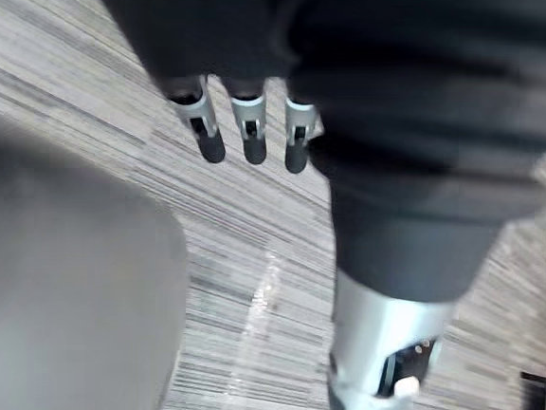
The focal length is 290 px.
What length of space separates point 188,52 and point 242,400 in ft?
2.20

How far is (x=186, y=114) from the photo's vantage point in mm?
134

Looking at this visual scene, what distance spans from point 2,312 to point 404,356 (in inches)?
6.39

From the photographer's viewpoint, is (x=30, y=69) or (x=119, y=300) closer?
(x=119, y=300)

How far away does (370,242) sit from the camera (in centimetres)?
9.3

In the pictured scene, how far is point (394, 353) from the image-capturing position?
111 millimetres

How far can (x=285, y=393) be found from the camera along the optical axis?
2.067 ft

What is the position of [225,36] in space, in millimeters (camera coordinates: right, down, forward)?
(-11, -40, 72)

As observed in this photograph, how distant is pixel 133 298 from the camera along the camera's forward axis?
157mm

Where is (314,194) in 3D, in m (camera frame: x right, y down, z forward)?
(0.107, -0.028, 0.739)

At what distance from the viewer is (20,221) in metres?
0.13

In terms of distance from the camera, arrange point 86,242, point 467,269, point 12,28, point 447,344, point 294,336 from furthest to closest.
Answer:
point 447,344, point 294,336, point 12,28, point 86,242, point 467,269

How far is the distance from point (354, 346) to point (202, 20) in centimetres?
12.5

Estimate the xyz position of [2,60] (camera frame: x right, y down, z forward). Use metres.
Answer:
(-0.417, -0.222, 0.467)

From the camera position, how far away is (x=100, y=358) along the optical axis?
0.14 metres

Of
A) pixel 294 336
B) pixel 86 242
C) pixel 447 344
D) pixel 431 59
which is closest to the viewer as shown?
pixel 431 59

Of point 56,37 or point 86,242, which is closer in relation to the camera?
point 86,242

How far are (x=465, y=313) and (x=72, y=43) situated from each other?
52.39 inches

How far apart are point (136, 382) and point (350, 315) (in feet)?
0.40

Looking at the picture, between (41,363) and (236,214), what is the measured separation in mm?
513

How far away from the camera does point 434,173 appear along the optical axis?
0.06 meters

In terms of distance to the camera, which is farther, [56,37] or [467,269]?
[56,37]

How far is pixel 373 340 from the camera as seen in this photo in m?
0.11
